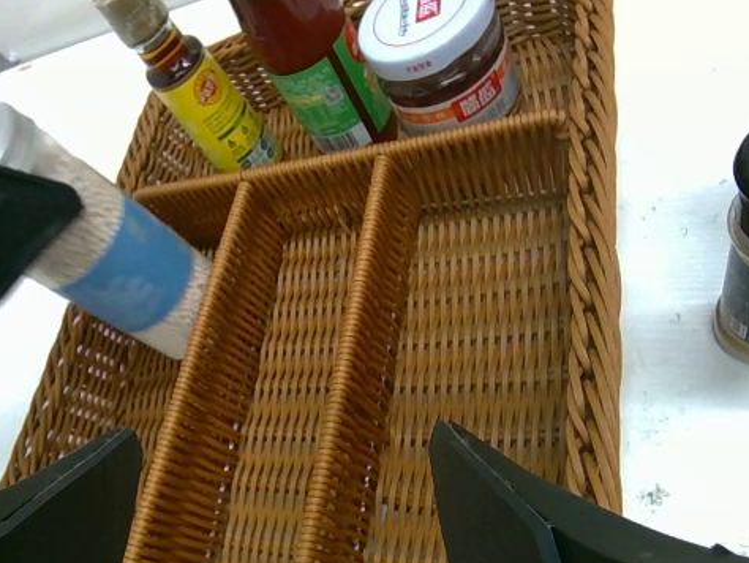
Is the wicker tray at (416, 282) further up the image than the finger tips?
Yes.
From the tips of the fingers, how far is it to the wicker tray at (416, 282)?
7.8 inches from the fingertips.
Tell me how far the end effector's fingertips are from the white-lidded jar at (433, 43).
Close to 7.8 inches.
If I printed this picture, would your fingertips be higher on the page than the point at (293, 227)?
No.
